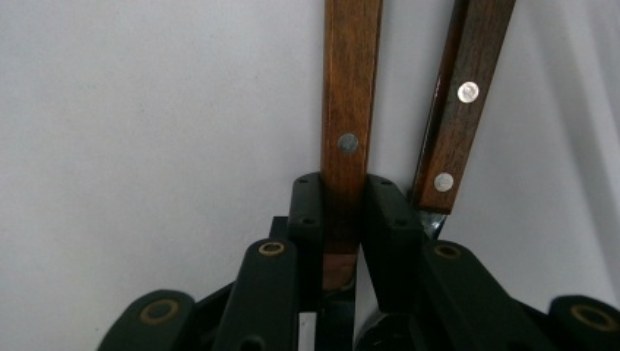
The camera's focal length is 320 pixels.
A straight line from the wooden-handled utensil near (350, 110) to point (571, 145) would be 82 millimetres long.
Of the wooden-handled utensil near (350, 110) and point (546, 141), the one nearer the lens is the wooden-handled utensil near (350, 110).
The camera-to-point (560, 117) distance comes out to 101 millimetres.
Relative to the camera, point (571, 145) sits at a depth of 104 millimetres.
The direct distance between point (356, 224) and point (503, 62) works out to 68 millimetres.
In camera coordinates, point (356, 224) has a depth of 85 millimetres.
